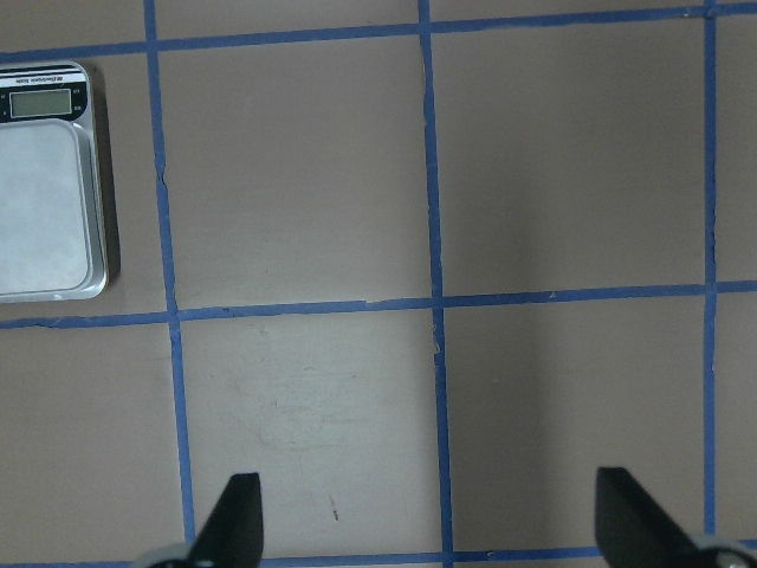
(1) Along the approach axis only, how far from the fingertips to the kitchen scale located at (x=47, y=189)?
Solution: I'd say 0.311 m.
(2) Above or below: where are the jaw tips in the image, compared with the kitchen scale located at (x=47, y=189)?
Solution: The jaw tips appear below the kitchen scale located at (x=47, y=189) in the image.
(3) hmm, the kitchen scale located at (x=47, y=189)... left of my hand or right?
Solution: The answer is left.
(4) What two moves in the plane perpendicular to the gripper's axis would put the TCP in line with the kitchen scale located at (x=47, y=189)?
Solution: Shift 0.295 m to the left and 0.104 m up.
